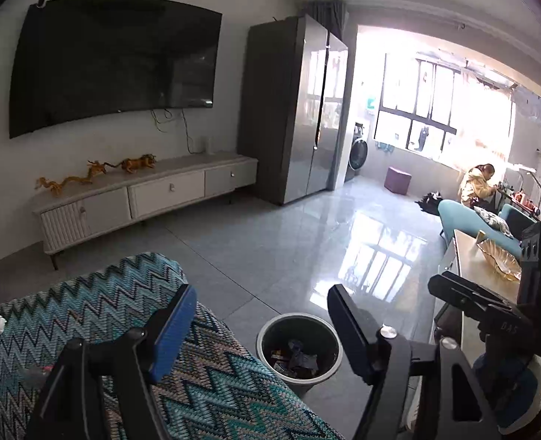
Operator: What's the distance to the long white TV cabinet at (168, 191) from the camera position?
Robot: 144 centimetres
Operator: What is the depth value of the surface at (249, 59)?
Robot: 174 centimetres
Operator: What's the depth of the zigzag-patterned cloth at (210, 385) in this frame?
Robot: 26 centimetres
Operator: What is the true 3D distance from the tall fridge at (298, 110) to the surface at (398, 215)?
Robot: 166 centimetres
